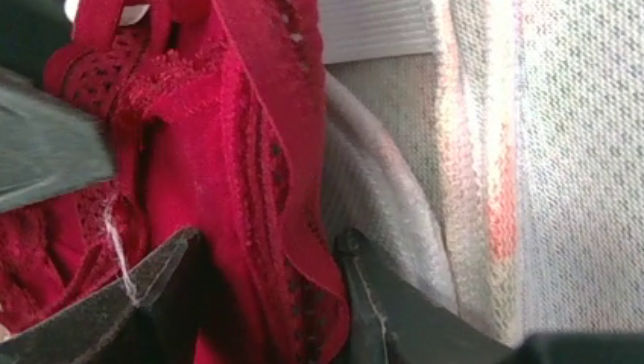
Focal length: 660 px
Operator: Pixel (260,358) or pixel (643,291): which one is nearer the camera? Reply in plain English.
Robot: The nearer one is pixel (643,291).
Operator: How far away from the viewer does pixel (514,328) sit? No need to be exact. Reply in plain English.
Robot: It's 133 mm away.
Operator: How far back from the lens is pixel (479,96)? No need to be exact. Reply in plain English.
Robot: I'd estimate 129 mm.
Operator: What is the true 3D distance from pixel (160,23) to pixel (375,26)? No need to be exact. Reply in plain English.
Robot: Approximately 51 mm.
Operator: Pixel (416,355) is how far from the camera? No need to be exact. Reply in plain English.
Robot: I'd say 75 mm.
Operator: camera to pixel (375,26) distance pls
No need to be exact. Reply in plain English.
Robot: 145 mm, roughly.
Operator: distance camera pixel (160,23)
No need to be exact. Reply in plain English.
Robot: Somewhere near 153 mm.
